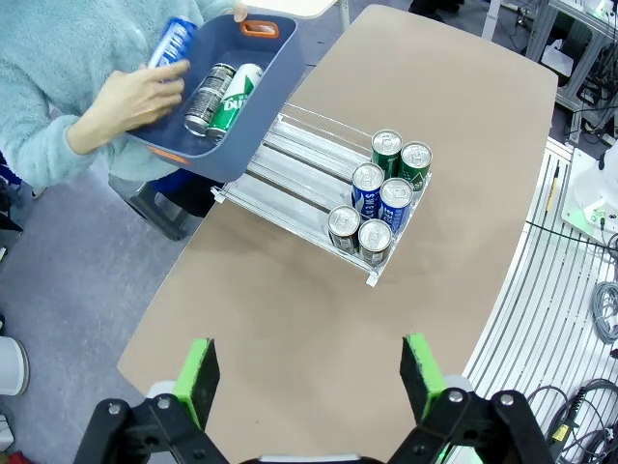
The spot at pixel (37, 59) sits 380 millimeters from the camera.
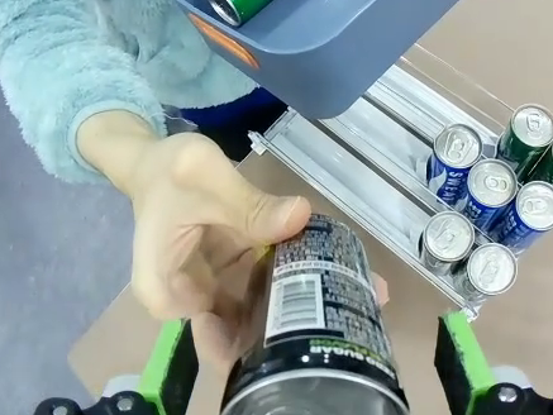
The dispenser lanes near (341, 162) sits 610 millimeters from the camera.
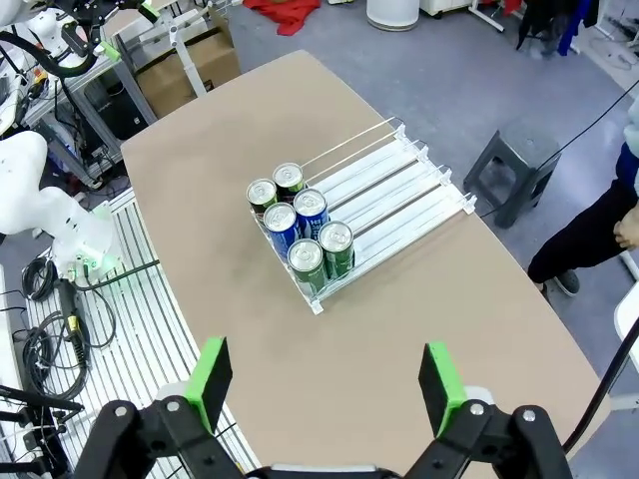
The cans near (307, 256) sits 521 millimeters from the camera.
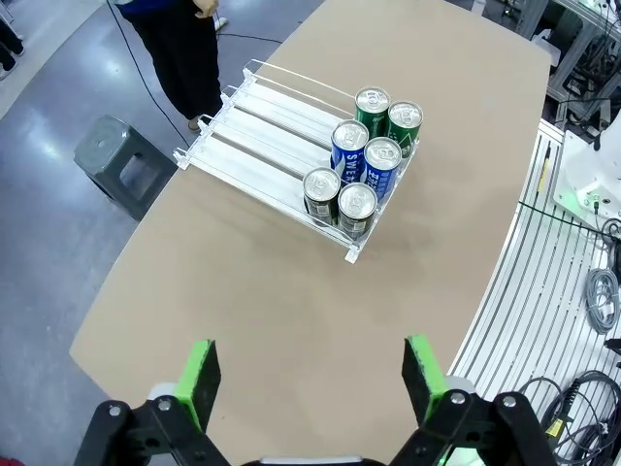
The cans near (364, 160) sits 462 millimeters from the camera.
